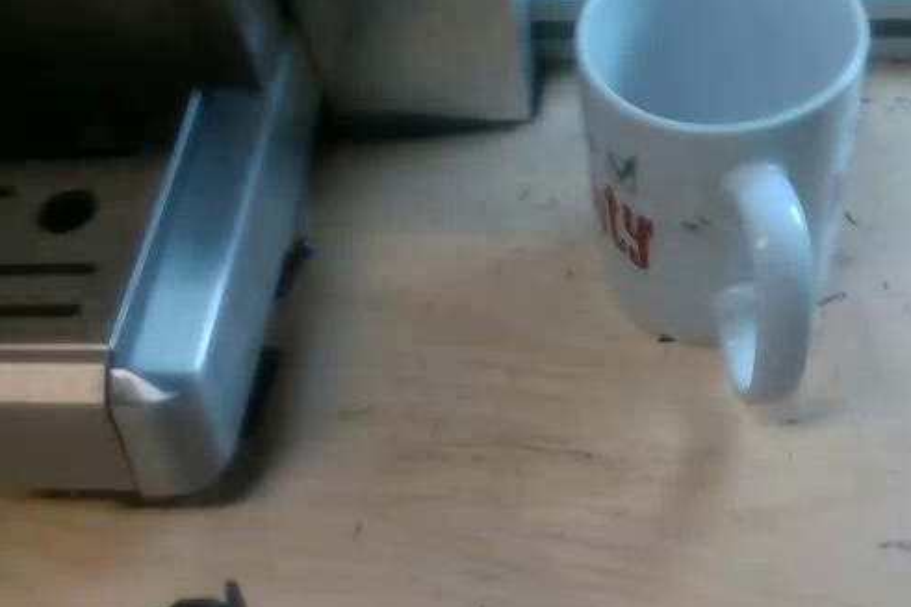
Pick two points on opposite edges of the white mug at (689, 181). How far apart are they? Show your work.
Physical span ≈ 7.5 cm
Endpoints: (590, 181), (841, 181)
Apparent span = 841 - 590 = 251 px
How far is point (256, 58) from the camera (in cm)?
37.7
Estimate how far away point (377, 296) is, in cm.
40.6
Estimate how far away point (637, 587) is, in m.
0.34
